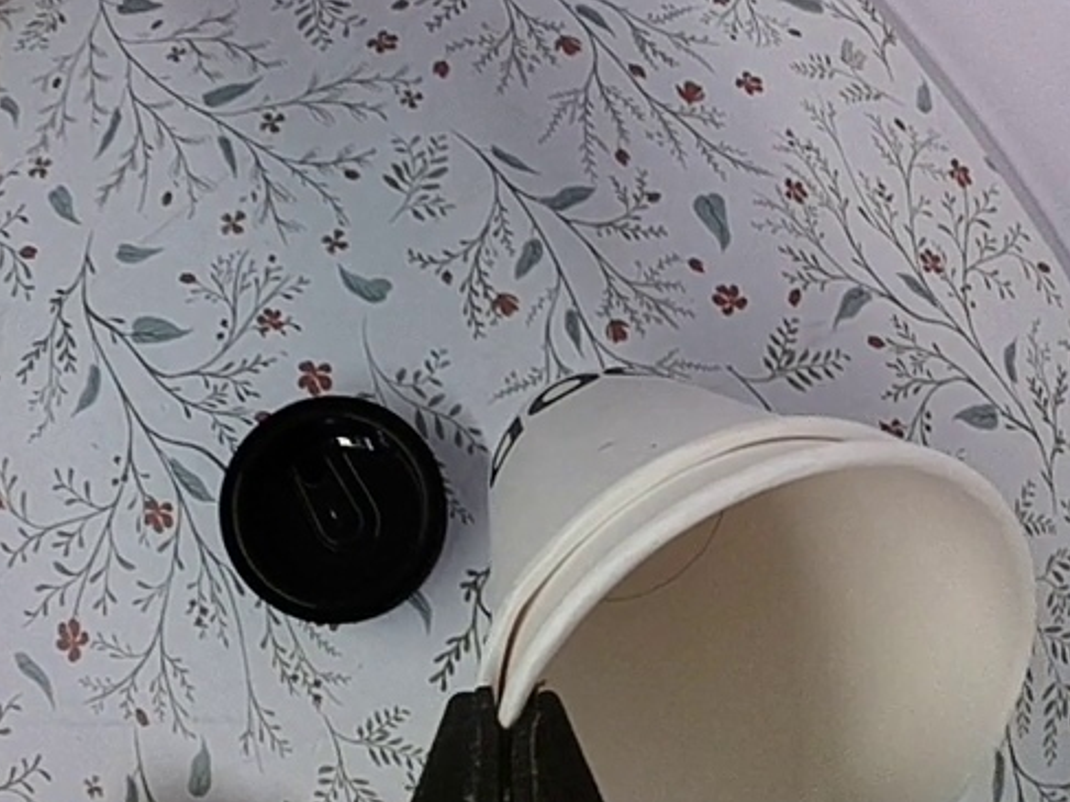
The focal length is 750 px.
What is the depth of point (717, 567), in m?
0.175
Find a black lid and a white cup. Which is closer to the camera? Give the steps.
Black lid: pixel (332, 506), depth ≈ 29.4 cm
White cup: pixel (772, 611), depth ≈ 14.9 cm
Compare the depths: 14.9 < 29.4
Answer: white cup
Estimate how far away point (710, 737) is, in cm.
13.0
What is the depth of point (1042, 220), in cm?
38.8
